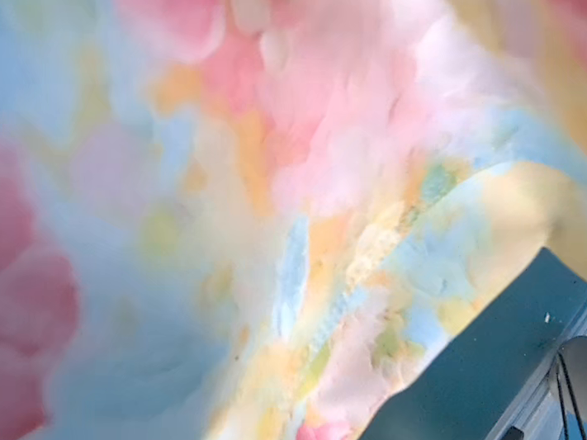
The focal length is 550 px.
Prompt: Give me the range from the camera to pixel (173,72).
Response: Approximately 78 millimetres.

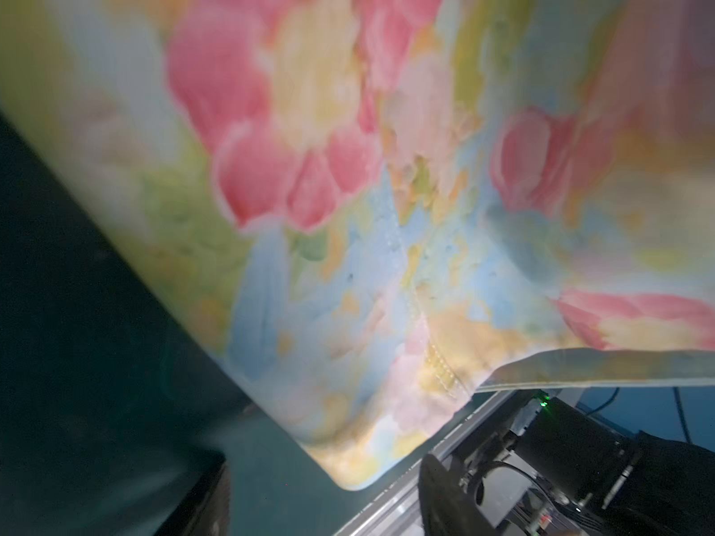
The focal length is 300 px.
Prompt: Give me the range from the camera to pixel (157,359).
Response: Approximately 62 millimetres.

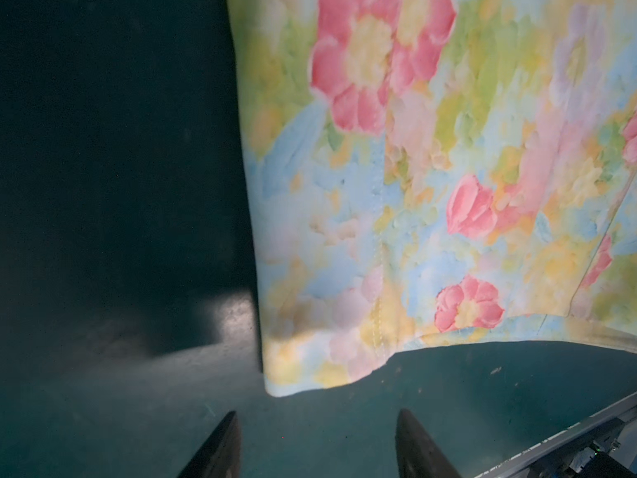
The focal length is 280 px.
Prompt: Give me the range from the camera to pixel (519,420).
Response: Approximately 264 millimetres.

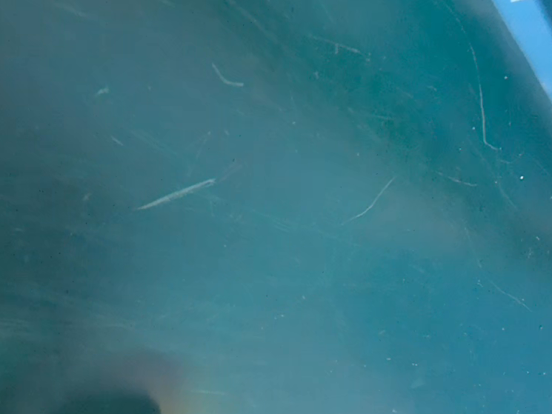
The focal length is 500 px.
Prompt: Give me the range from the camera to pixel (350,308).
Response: Approximately 205 millimetres.

